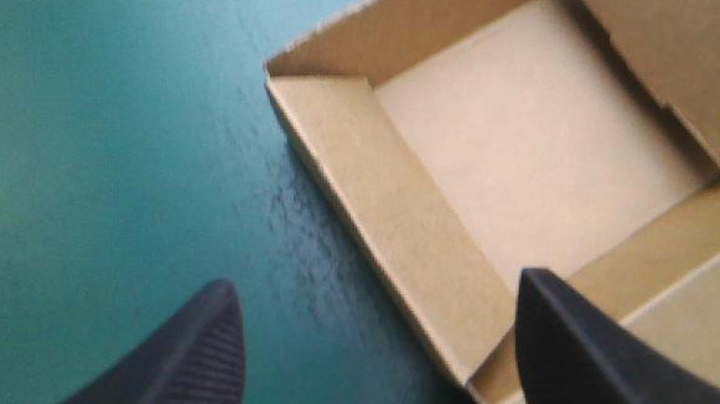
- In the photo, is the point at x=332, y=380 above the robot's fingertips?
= no
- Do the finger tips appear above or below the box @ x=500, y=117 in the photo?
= below
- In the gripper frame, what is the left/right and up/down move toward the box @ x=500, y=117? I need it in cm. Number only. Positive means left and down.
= -8.8, 5.2
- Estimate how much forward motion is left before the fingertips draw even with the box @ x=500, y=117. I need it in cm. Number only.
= 30.4
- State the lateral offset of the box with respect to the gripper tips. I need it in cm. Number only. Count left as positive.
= -8.8
